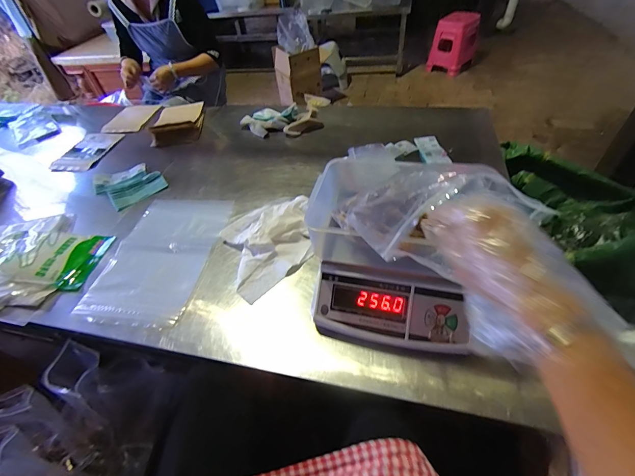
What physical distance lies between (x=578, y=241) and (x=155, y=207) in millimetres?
1178

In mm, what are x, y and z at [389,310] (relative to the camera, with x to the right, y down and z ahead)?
(120, 122, 521)

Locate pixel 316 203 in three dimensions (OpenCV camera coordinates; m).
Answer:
(-0.001, -0.059, 0.532)

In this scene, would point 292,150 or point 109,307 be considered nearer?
point 109,307

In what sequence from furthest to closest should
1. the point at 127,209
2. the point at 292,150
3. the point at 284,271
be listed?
the point at 292,150 → the point at 127,209 → the point at 284,271

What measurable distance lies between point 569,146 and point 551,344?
2078 mm

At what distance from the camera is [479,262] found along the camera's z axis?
9.96 inches

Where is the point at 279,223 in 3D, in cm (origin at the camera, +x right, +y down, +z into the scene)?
(-8.9, -3.3, 72.9)

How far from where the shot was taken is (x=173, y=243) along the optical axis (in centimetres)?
75.4

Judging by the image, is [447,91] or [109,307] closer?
[109,307]

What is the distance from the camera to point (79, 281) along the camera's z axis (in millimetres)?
682

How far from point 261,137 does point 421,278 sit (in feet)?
2.680

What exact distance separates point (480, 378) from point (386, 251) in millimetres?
319

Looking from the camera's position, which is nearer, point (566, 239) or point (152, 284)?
point (152, 284)

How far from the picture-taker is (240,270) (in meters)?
0.669

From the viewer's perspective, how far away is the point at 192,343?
0.577 metres

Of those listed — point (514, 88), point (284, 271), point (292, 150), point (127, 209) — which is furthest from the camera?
point (514, 88)

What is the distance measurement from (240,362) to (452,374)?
353 mm

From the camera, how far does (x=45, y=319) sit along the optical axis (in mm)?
633

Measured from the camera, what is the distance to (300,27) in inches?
84.93

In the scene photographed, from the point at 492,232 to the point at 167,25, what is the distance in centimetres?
165.2

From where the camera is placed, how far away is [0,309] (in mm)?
642

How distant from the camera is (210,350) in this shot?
1.842 ft
